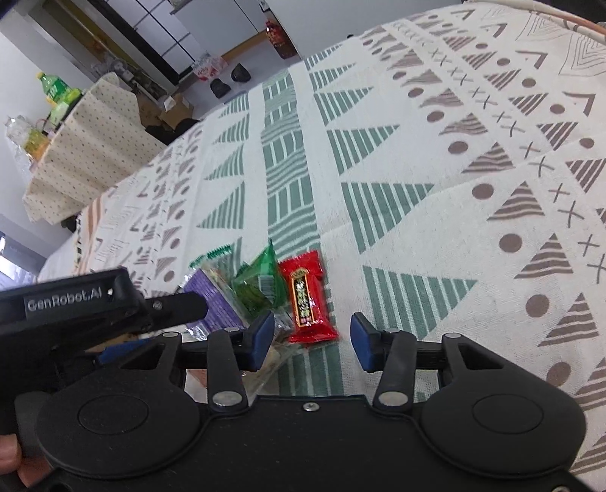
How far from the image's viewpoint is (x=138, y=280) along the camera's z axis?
361mm

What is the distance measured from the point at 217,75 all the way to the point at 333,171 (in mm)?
2404

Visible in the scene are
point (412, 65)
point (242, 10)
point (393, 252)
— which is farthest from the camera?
point (242, 10)

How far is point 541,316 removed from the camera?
12.7cm

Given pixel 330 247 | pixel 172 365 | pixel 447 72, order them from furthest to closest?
pixel 447 72
pixel 330 247
pixel 172 365

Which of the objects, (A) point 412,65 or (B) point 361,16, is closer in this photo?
(A) point 412,65

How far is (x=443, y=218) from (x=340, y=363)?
4.96 inches

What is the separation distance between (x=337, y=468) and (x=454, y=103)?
29.7cm

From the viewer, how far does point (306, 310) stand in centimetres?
19.3

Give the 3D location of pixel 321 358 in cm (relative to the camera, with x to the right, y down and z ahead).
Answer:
(0.8, 7.6, 18.7)

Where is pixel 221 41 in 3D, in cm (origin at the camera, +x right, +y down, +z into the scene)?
(-81.7, -188.9, 197.4)

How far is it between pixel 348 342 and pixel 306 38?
145.3 cm

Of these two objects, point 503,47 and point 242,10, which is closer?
point 503,47

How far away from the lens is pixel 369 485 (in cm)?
3.3

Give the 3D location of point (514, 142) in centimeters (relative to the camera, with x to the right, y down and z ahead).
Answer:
(17.3, -9.0, 18.0)

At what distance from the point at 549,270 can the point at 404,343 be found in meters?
0.14

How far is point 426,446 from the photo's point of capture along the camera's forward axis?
1.60 inches

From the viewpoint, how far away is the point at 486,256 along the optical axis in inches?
6.42

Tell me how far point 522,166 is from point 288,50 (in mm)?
1799

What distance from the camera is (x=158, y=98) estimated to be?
2541mm

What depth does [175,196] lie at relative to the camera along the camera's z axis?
1.307 ft

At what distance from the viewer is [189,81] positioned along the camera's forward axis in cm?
242.7
